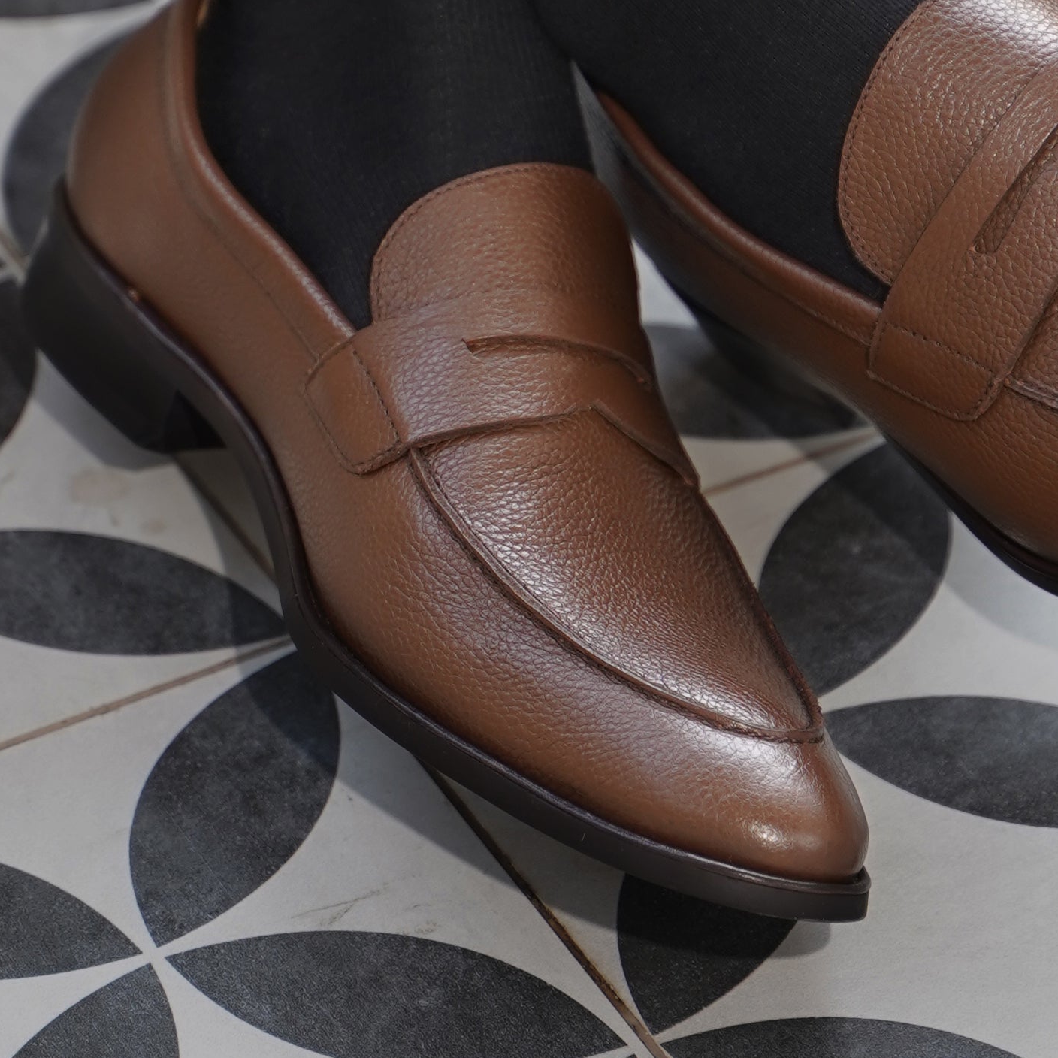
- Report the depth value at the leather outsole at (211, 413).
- 1.4 m
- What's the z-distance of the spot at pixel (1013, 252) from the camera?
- 1.4 m
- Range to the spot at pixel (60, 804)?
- 1.4 m
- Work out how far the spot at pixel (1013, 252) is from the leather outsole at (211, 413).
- 0.2 m
